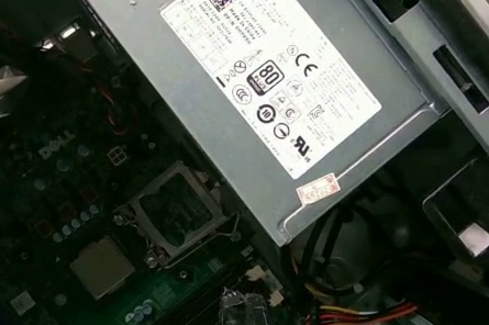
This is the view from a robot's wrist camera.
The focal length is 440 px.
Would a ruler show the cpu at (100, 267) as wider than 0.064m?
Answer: No
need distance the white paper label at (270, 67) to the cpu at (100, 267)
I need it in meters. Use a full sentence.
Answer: The estimated distance from the cpu at (100, 267) to the white paper label at (270, 67) is 0.194m.
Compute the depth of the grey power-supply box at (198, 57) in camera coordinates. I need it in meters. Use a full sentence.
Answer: From the lens, the grey power-supply box at (198, 57) is about 0.157m away.
